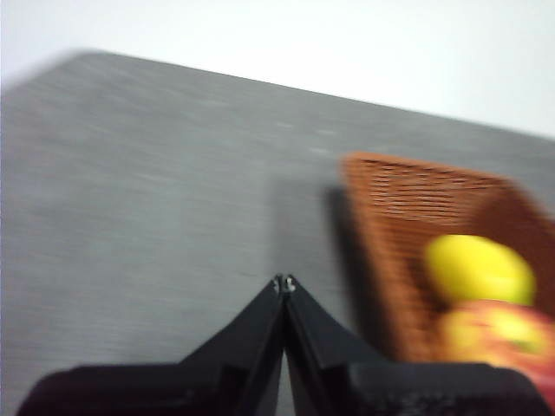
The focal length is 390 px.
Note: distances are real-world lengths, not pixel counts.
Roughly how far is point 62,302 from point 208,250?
10.7 cm

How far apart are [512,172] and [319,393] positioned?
64.6 centimetres

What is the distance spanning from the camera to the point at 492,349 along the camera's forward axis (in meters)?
0.204

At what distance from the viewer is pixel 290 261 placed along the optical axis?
32.7 cm

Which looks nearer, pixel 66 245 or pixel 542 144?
pixel 66 245

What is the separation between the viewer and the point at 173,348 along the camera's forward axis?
0.239 metres

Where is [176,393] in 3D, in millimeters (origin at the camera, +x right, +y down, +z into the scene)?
(-14, 25, 53)

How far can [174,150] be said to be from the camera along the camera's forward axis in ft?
1.433

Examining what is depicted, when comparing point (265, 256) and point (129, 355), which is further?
point (265, 256)

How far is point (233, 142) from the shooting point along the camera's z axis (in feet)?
1.596

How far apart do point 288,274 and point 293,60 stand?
0.501m

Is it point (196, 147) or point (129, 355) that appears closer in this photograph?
point (129, 355)

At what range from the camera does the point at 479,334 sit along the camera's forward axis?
0.700 feet

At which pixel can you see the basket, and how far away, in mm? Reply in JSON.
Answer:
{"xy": [408, 225], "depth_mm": 400}

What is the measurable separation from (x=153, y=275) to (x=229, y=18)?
1.721 ft

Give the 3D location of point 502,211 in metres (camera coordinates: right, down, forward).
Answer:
(0.216, 0.002, 0.392)

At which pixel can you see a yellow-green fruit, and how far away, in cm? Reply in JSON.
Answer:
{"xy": [477, 269], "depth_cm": 27.5}

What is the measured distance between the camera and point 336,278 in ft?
1.057

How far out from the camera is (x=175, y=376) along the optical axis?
5.5cm
